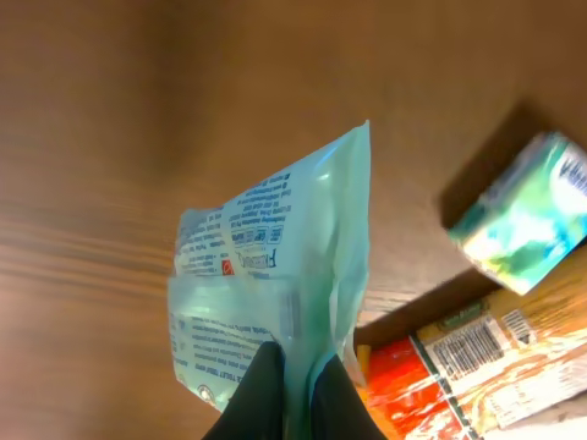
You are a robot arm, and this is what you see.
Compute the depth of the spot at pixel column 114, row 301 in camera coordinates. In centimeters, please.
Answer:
26cm
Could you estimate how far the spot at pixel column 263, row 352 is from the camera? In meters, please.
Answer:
0.09m
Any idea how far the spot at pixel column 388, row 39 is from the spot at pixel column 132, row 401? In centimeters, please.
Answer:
29cm
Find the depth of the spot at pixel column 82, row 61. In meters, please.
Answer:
0.21m
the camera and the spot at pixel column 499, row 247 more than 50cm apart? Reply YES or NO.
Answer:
NO
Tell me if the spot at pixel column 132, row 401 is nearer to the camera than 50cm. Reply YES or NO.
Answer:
YES
